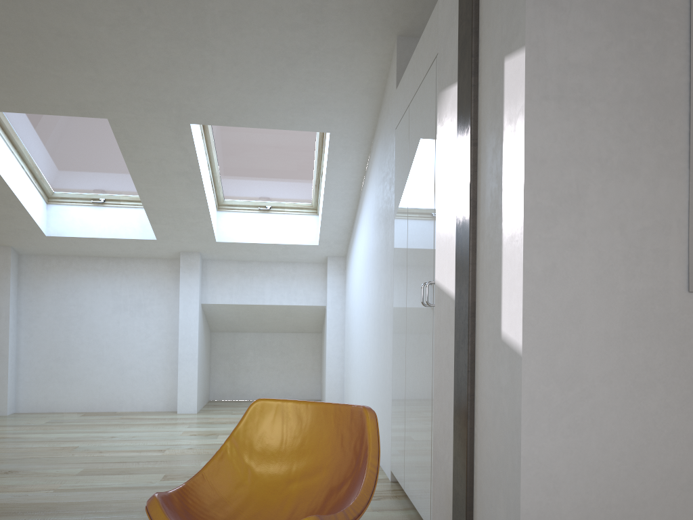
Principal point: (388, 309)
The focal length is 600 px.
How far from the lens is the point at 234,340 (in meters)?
7.45

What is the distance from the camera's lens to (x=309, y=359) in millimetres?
7590

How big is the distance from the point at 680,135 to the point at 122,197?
19.0 ft

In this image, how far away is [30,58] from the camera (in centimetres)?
389

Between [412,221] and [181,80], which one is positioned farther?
[181,80]

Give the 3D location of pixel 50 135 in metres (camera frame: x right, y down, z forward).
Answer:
(-2.90, -1.50, 5.16)

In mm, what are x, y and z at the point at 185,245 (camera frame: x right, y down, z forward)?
(-2111, -672, 6268)

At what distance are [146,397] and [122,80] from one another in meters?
3.54

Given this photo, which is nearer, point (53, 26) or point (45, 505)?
point (45, 505)

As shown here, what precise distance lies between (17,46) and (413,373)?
10.6 feet

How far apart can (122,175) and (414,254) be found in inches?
151

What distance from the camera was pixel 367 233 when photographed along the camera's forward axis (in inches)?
199

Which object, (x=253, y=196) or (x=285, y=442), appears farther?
(x=253, y=196)

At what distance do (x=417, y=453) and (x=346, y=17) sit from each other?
265 centimetres

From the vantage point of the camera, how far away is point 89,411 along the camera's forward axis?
6375mm

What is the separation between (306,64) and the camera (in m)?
4.04

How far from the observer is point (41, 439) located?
16.3ft

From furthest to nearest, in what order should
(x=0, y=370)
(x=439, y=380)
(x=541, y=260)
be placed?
(x=0, y=370)
(x=439, y=380)
(x=541, y=260)

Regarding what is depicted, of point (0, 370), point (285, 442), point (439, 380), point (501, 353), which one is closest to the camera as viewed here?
point (501, 353)

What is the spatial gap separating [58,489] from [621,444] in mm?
3402

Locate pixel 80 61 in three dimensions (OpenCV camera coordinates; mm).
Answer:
(-2010, -1625, 3929)

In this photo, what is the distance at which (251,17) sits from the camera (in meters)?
3.67

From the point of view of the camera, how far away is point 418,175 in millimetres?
3118
